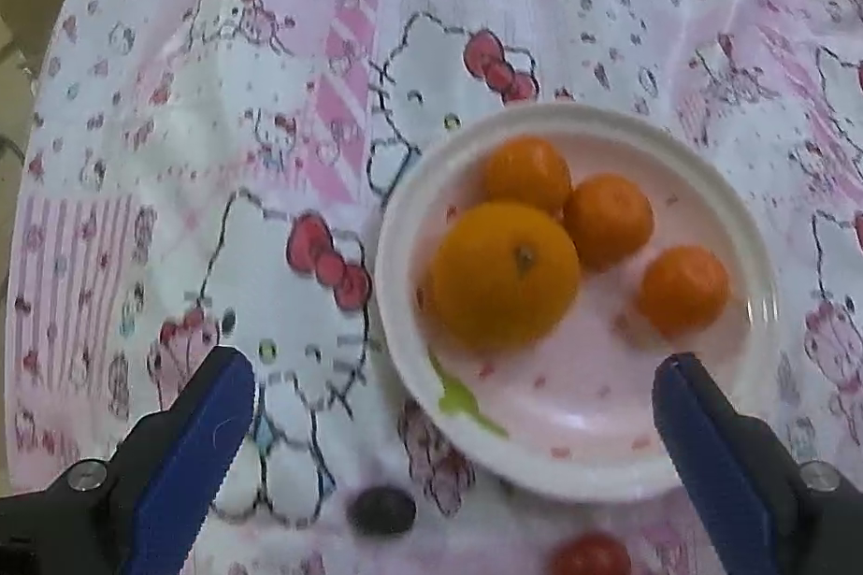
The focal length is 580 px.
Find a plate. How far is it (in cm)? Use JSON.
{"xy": [553, 415], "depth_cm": 24.1}
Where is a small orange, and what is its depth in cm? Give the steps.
Location: (606, 213)
Edge pixels: (588, 178), (627, 256)
Size in the image = sqrt((627 - 588)^2 + (256 - 178)^2) = 87 px
Actual size: about 4.2 cm
Distance = focal length * actual size / size in the image = 580 * 4.2 / 87 = 28.0 cm
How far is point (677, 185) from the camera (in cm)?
29.6
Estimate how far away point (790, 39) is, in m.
0.381
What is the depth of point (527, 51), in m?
0.338
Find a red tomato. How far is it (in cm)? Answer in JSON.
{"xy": [590, 567], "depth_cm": 19.1}
